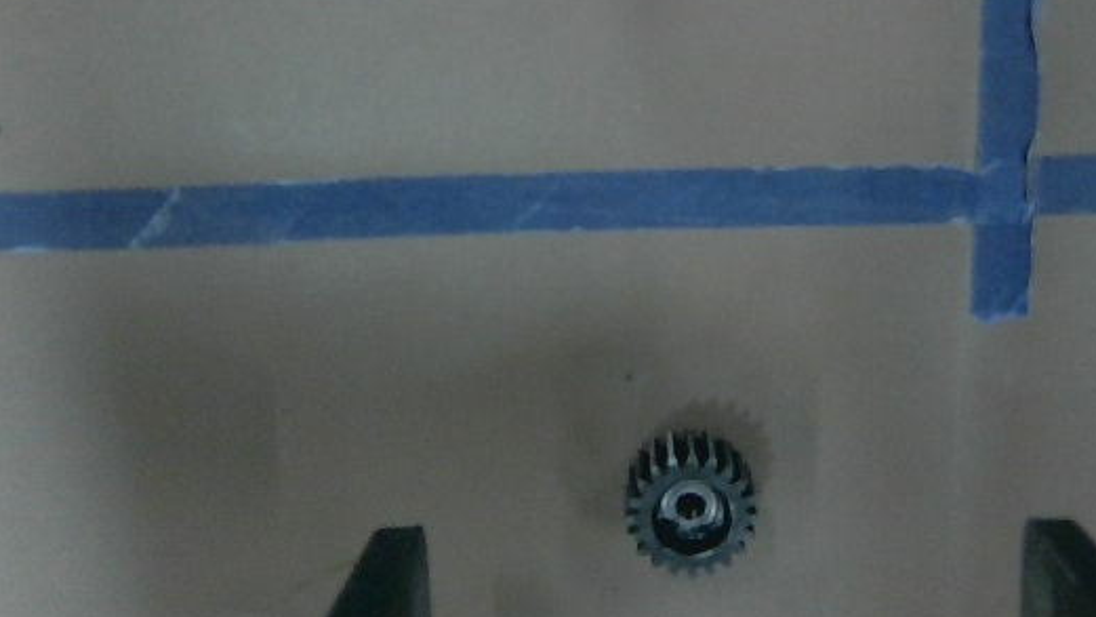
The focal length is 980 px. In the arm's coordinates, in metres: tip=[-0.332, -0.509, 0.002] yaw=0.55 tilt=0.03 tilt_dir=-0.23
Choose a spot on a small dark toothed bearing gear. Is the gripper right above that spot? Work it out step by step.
Small dark toothed bearing gear: pixel (691, 506)
Spot straight below the gripper: (716, 529)
Offset right in the image ≈ -0.004 m
Offset up in the image ≈ 0.003 m
Image right, in the arm's axes = (cos(yaw), sin(yaw)) = (cos(0.55), sin(0.55)) = (0.853, 0.523)
Image up, in the arm's axes = (-sin(yaw), cos(yaw)) = (-0.523, 0.853)
Move = offset right × image right + offset up × image up = -0.004 × (0.853, 0.523) + 0.003 × (-0.523, 0.853) = (-0.005, 0.000) m
New position = tip + move = (-0.332, -0.509) + (-0.005, 0.000) = (-0.337, -0.509) m
Distance to move = √((-0.005)² + 0.000²) = 0.005 m
Lined up (within 0.02 m)? 0.005 < 0.02, so yes
